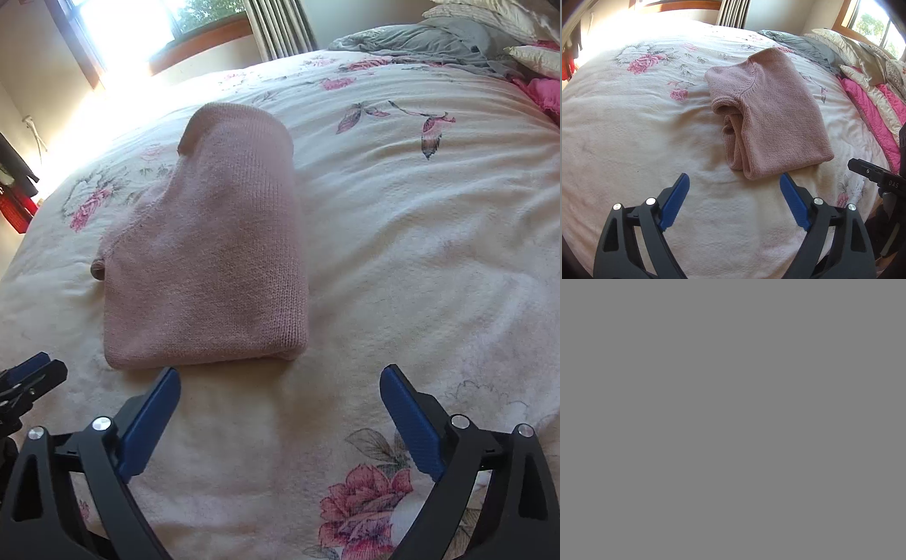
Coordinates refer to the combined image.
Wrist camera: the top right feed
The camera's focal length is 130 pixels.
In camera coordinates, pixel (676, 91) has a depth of 22.6 centimeters.
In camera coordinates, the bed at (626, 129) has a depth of 14.9 centimeters.
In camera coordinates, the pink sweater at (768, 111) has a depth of 22.1 centimeters.
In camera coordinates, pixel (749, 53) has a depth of 44.5 centimeters.
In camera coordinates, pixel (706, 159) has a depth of 18.6 centimeters.
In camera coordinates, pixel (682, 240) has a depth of 12.7 centimeters.
